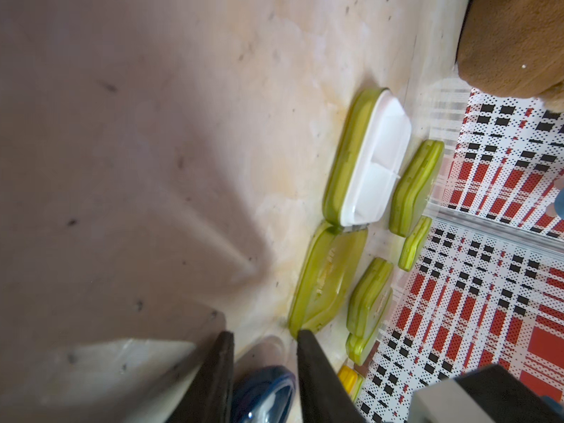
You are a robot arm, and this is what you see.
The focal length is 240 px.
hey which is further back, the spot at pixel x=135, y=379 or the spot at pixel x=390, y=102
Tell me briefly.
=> the spot at pixel x=390, y=102
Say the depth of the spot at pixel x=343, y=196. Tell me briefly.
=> 12.3 centimeters or so.
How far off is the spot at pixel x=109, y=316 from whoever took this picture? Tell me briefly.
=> 5.7 centimeters from the camera.
